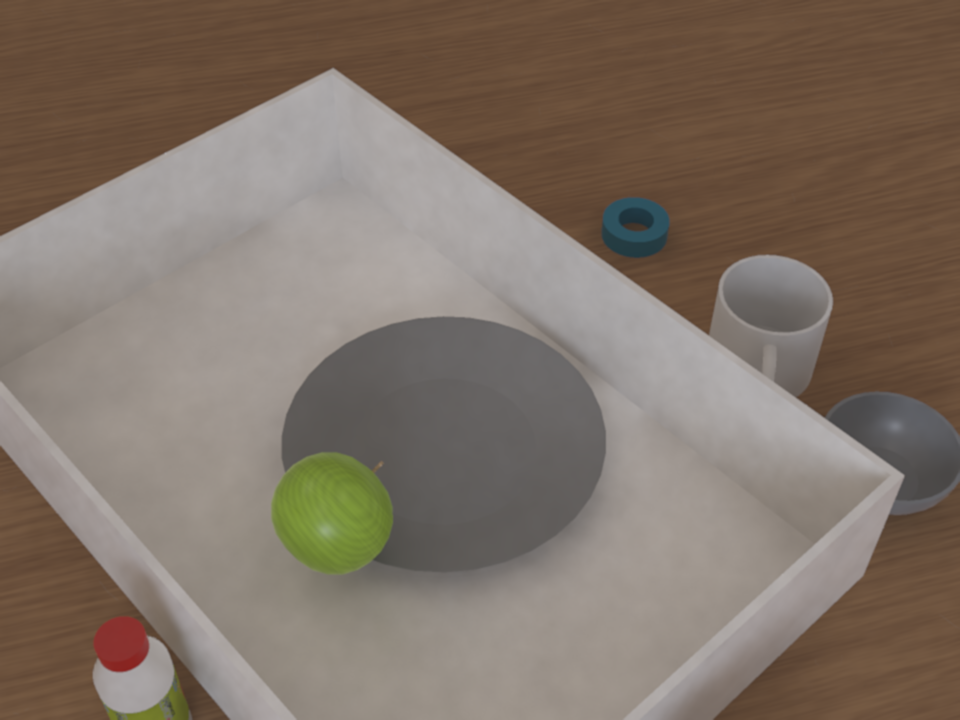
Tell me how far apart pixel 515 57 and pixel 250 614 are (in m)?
0.694

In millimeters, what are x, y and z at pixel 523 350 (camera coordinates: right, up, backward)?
(35, 8, -1037)

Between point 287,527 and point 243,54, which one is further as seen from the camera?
point 243,54

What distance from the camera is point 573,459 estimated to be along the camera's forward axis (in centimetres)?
96.9

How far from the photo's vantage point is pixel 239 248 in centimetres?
114.3

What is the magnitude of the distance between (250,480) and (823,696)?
441 mm

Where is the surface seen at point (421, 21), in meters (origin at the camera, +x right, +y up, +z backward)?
(-0.063, 0.366, -1.384)

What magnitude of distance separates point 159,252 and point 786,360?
0.531 meters

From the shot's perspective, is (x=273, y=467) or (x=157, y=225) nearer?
(x=273, y=467)

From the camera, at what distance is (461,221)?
1.082 metres

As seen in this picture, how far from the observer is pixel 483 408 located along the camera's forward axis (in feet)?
3.329

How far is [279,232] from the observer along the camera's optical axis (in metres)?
1.157

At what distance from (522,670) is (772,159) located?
23.54 inches

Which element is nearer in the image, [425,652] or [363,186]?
[425,652]

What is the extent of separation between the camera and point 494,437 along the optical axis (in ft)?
3.266

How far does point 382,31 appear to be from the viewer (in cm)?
137.2

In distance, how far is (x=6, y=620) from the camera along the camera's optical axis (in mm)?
896
